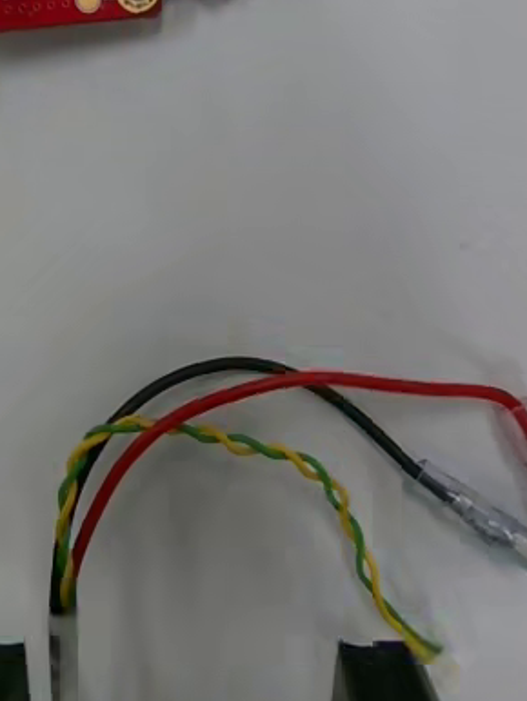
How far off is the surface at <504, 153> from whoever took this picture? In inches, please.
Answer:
4.0in
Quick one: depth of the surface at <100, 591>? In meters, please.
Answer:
0.119m
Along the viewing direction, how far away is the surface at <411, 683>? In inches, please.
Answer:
3.8in
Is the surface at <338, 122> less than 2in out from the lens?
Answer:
no
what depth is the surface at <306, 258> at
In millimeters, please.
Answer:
105mm
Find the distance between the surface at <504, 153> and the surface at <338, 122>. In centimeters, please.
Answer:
2.3cm
